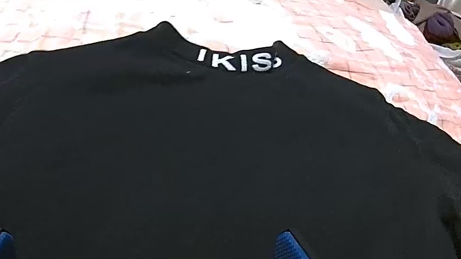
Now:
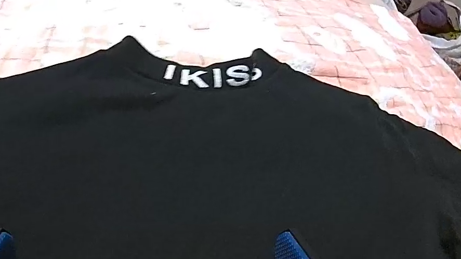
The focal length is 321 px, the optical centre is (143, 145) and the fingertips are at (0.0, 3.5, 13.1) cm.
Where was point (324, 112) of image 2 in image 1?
[336, 101]
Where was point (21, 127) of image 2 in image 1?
[70, 93]
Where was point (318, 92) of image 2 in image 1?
[331, 82]
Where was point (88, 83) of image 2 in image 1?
[129, 60]
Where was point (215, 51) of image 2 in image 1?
[239, 42]
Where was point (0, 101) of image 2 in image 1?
[46, 70]
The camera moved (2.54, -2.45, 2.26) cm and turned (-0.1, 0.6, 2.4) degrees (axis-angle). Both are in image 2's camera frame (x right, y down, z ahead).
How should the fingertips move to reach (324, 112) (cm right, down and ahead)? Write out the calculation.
Match in image 1: (336, 101)
Lens distortion: too large to triangulate
Depth by eye ≈ 25.2 cm
Right of the camera ≈ 16.1 cm
Down from the camera ≈ -3.0 cm
Offset = (right, down, depth) - fingertips = (16.1, -3.0, 25.2) - (0.0, 3.5, 13.1) = (16.1, -6.5, 12.1) cm
Would the fingertips close on that exact spot? no
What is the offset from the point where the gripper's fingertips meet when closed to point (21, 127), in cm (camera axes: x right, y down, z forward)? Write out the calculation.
Match in image 1: (70, 93)
Lens distortion: too large to triangulate
Depth by eye ≈ 21.1 cm
Right of the camera ≈ -8.4 cm
Down from the camera ≈ -1.2 cm
Offset = (right, down, depth) - fingertips = (-8.4, -1.2, 21.1) - (0.0, 3.5, 13.1) = (-8.4, -4.7, 8.0) cm
Would the fingertips close on that exact spot? no
